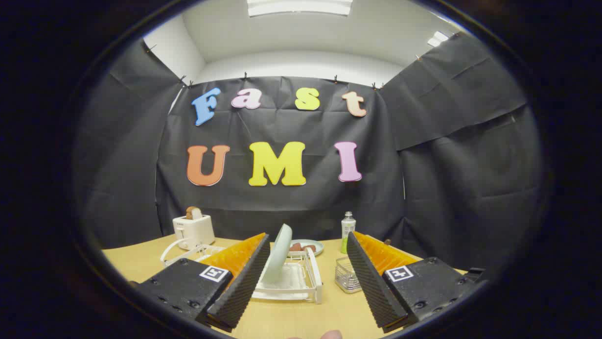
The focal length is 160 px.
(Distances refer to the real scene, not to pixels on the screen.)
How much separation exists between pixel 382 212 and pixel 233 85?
152.3 cm

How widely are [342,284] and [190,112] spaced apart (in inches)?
55.16

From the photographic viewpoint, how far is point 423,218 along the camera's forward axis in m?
0.70

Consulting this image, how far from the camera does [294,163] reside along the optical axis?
93.8 cm

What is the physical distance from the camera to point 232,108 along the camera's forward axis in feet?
3.17

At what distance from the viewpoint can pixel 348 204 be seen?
2.941ft

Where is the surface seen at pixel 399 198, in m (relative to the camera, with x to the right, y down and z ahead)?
(0.654, 0.219, 0.894)

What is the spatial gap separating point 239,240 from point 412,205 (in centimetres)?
107.5

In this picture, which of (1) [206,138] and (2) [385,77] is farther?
(2) [385,77]

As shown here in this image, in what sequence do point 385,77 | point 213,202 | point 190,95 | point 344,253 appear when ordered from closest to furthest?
point 344,253 < point 213,202 < point 190,95 < point 385,77

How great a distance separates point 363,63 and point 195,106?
5.420ft

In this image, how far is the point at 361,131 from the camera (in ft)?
3.29

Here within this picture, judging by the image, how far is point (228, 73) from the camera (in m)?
1.05

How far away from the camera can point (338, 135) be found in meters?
1.01

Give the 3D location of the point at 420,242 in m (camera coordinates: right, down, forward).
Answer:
(0.748, 0.531, 0.667)

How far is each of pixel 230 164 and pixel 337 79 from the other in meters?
1.19

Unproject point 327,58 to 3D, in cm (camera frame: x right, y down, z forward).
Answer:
(24.6, -130.7, 119.2)

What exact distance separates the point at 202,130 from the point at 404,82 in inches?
60.09

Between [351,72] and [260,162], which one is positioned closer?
[260,162]

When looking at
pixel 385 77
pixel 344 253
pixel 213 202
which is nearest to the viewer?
pixel 344 253

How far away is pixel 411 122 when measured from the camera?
82.8cm

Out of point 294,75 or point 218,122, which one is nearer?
point 218,122

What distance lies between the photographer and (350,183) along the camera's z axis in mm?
928
